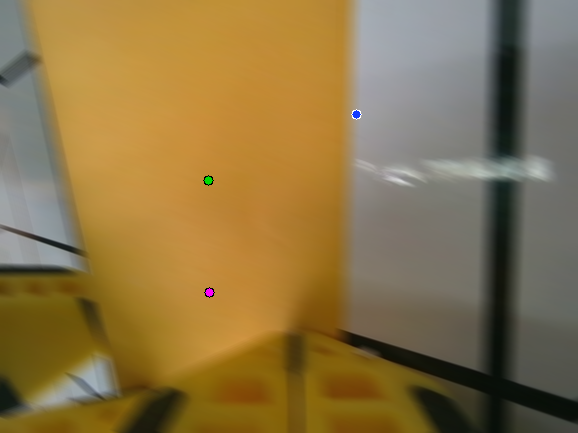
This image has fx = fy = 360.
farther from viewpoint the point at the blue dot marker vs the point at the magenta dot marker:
the point at the magenta dot marker
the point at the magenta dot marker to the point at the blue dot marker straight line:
7 cm
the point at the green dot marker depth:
10 cm
